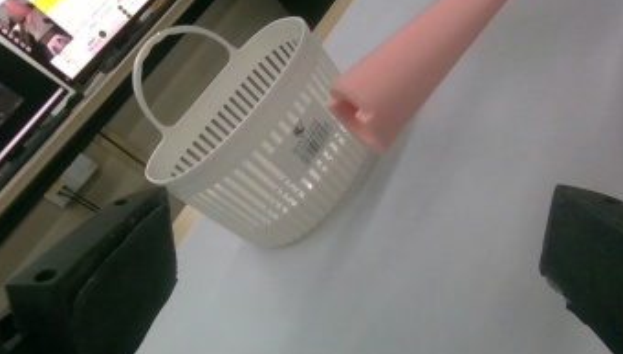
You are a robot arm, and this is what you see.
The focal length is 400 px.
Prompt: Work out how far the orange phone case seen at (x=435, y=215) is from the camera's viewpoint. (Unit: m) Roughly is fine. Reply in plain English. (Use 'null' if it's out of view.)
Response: null

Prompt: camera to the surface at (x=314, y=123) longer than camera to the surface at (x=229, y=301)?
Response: nope

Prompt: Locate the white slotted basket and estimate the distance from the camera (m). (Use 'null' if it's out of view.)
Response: (x=248, y=149), 0.24 metres

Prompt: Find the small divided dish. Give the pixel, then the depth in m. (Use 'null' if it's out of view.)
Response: null

